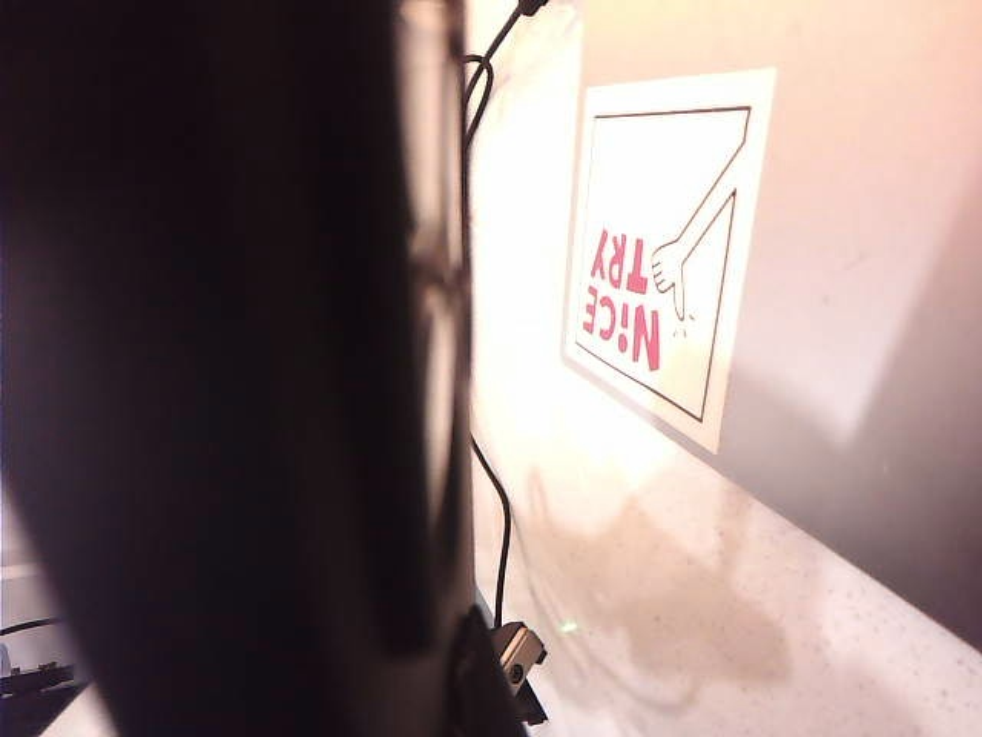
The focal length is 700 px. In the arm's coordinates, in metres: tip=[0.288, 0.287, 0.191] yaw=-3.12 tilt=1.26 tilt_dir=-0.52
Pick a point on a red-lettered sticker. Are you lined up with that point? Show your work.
Red-lettered sticker: at (652, 247)
Where the gripper would land if it went straight down: (910, 576)
Error right in the image ≈ -0.081 m
Error up in the image ≈ 0.068 m
Image right, in the arm's axes = (cos(yaw), sin(yaw)) = (cos(-3.12), sin(-3.12)) = (-1.000, -0.022)
Image up, in the arm's axes = (-sin(yaw), cos(yaw)) = (0.022, -1.000)
Move = error right × image right + error up × image up = -0.081 × (-1.000, -0.022) + 0.068 × (0.022, -1.000) = (0.082, -0.066) m
New position = tip + move = (0.288, 0.287) + (0.082, -0.066) = (0.370, 0.221) m
Distance to move = √(0.082² + (-0.066)²) = 0.105 m
Lined up (within 0.02 m)? 0.105 ≥ 0.02, so no
